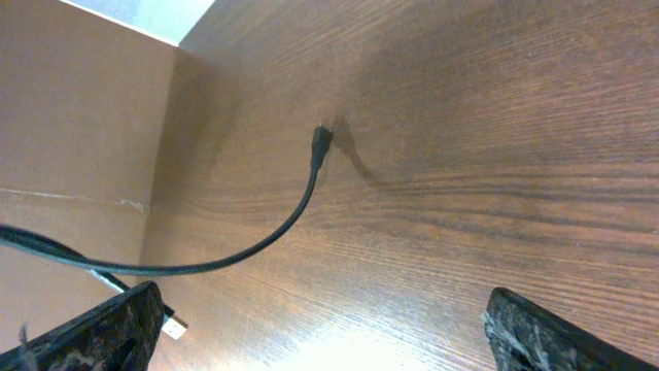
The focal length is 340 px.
Relative to the camera, the point at [574, 24] sits at a depth of 165 millimeters.
Straight-line distance, the point at [574, 24] to the point at [28, 209]: 888 millimeters.
The point at [59, 149] appears at a camera distance of 698 millimeters.
Measured from the camera, the point at [542, 110] is 170 millimeters away.
